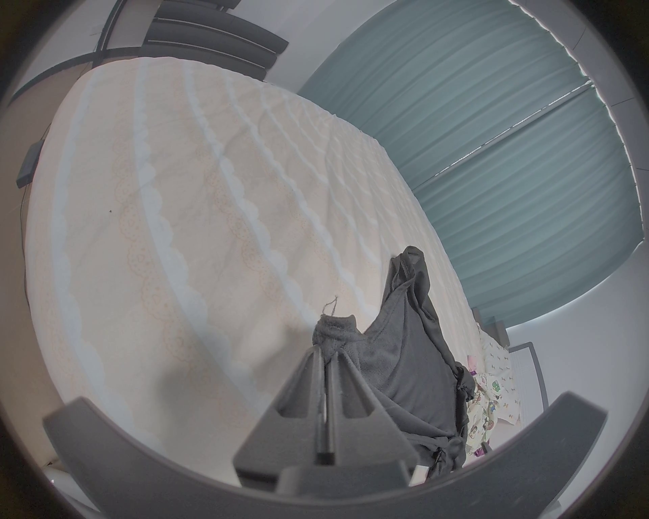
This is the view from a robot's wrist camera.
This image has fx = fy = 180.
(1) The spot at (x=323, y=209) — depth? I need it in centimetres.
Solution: 23 centimetres
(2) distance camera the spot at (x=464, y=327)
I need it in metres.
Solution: 0.65 metres
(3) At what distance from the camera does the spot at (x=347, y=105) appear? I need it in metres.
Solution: 1.36 metres
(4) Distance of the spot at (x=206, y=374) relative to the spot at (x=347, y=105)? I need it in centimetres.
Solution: 205 centimetres
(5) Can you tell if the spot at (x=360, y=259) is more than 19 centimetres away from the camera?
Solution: yes
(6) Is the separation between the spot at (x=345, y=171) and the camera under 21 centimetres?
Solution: no
